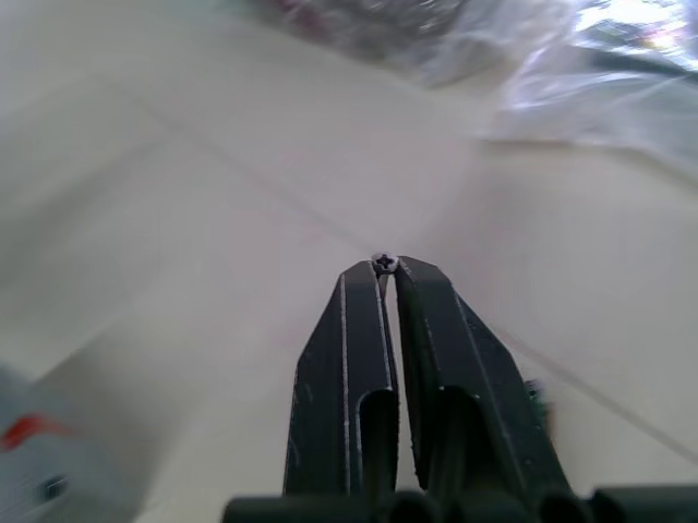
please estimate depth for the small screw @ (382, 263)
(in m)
~0.097 m
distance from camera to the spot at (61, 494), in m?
~0.141 m
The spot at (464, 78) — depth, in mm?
~329 mm
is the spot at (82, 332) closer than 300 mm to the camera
Yes
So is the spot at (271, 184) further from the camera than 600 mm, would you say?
No
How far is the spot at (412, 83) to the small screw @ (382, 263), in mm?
~279 mm
